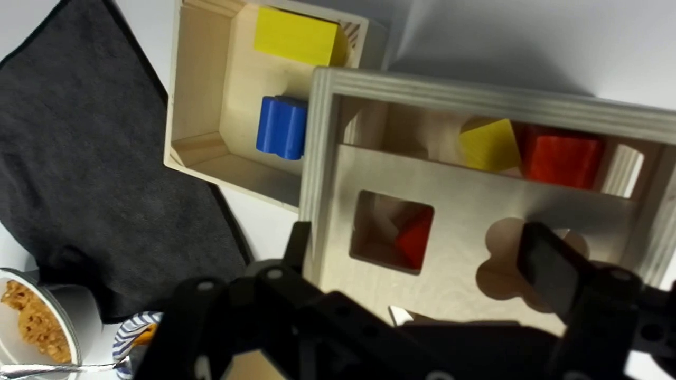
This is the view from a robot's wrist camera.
What's the distance to the red block @ (x=564, y=158) from the camera position?
20.1 cm

How far from the camera would you say the blue block @ (x=280, y=130) is?
28.8 cm

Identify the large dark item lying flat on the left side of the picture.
It is a dark grey or black cloth.

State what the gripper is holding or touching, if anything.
Possibly the wooden box with cutouts; it's unclear

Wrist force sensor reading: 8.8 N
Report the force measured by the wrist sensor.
The wrist sensor measures a force of 8.8 N.

The point @ (x=454, y=221) closer than the yellow block @ (x=491, y=144)? Return a boolean.
True

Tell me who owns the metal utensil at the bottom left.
Can't tell from the photo

